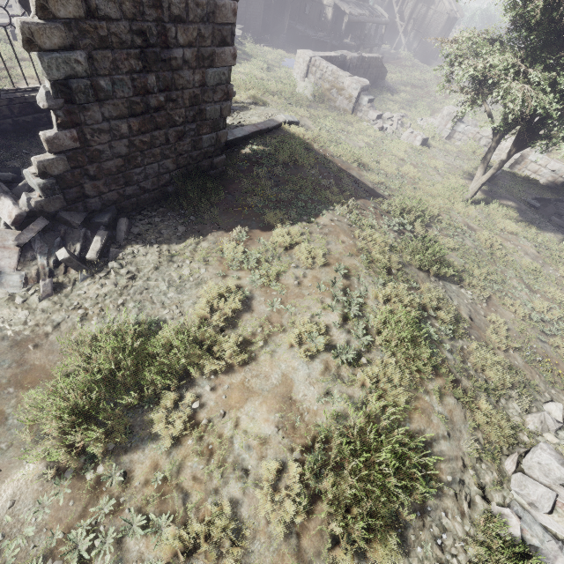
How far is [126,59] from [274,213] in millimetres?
4662

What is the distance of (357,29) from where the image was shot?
128ft

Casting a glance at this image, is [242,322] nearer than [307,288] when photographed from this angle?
Yes

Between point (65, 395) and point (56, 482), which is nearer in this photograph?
point (56, 482)

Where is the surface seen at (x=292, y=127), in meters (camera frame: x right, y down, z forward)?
(0.45, -6.87, 12.53)

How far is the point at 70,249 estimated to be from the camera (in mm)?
6336

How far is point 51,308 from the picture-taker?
5.54m

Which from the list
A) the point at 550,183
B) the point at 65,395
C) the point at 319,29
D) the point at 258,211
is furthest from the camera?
the point at 319,29

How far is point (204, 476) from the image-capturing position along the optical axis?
161 inches

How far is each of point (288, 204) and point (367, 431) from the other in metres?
6.49

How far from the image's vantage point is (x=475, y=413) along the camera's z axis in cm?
495

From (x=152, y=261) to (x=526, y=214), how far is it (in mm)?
16673

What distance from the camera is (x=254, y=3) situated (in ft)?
100

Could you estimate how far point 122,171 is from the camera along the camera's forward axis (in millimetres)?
6953

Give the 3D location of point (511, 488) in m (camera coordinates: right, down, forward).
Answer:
(3.65, 3.29, 4.48)

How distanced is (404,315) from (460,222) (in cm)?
905

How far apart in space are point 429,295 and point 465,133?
64.1 ft

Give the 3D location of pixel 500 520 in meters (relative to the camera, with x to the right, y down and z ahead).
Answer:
(3.06, 3.33, 3.94)

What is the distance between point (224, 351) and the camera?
17.4ft

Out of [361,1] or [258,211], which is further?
[361,1]

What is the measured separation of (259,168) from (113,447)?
875cm

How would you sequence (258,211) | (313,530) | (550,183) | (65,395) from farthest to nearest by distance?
(550,183), (258,211), (65,395), (313,530)

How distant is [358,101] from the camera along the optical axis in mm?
19250
